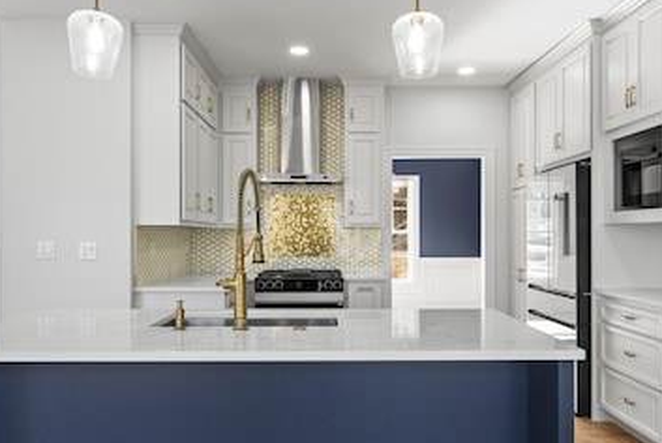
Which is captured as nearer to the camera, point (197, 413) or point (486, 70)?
point (197, 413)

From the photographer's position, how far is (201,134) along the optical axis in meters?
4.88

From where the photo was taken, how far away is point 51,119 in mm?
4131

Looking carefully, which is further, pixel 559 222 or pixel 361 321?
pixel 559 222

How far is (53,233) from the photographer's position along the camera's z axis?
13.4 ft

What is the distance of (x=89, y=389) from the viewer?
86.9 inches

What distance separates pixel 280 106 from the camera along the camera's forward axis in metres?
5.71

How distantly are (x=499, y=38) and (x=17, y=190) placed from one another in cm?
326

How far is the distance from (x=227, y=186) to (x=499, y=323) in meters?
3.47

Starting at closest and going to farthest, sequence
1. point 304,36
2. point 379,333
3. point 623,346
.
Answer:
point 379,333 → point 623,346 → point 304,36

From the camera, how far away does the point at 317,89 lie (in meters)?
5.56

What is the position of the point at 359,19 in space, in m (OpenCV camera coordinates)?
(0.17, -1.24, 4.17)

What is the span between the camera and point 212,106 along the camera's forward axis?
17.4 feet

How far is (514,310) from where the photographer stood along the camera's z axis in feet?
18.2

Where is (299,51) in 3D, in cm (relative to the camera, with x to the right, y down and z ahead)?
(-23, -120, 481)

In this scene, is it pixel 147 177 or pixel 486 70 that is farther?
pixel 486 70

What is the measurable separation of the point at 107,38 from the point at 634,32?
2.97 m

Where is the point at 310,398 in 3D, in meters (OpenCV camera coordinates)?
(-0.07, 0.60, 2.21)

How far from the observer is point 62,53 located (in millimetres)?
4134

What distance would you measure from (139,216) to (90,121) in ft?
2.13

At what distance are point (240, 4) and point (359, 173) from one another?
6.31 ft

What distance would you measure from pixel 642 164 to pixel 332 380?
2.55 meters

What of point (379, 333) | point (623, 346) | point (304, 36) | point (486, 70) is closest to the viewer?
point (379, 333)
